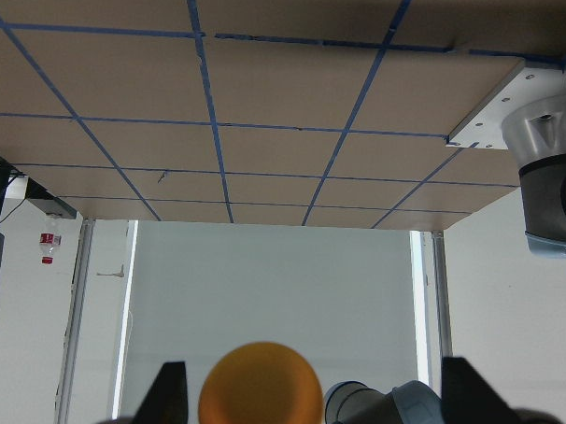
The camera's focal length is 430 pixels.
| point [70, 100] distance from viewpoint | 70.8 cm. |
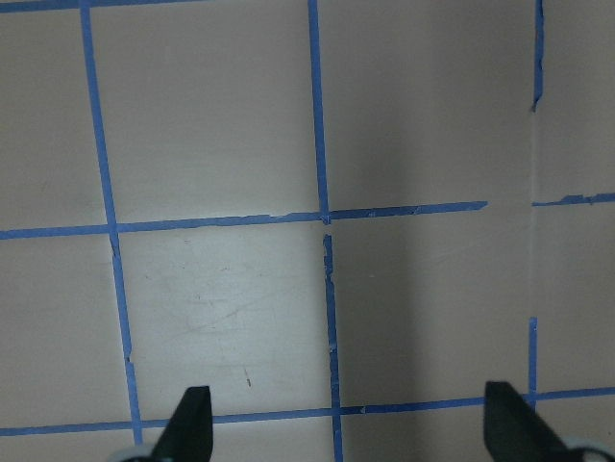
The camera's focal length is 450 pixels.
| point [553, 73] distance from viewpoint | 49.3 cm. |
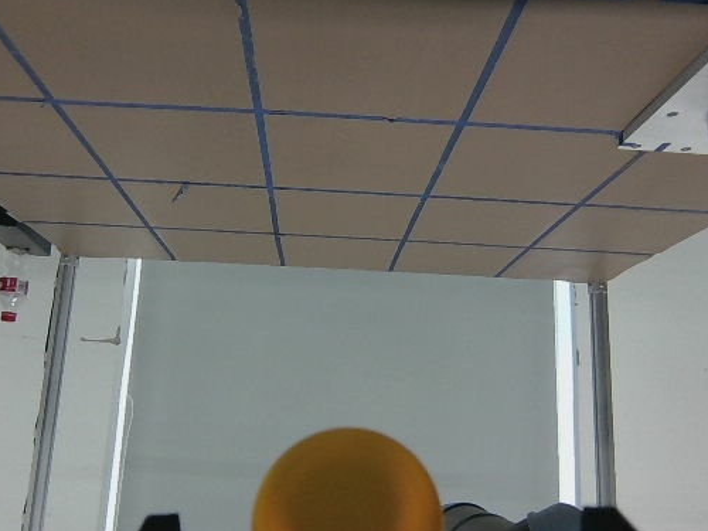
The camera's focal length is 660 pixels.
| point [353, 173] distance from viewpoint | 94.9 cm. |
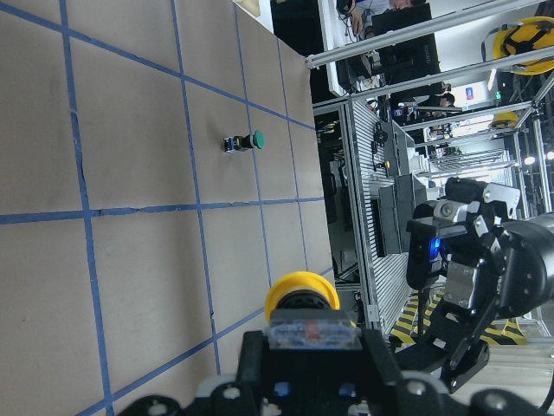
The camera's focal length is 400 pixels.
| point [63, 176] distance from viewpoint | 49.4 cm. |
